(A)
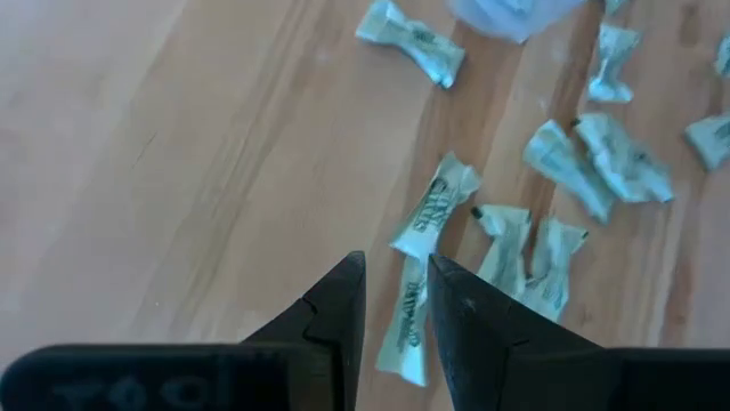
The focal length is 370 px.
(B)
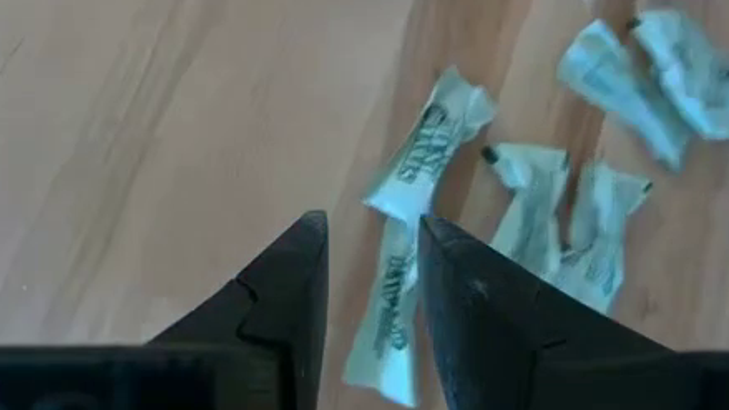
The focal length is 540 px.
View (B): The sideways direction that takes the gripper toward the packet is right.
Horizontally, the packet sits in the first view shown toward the right.
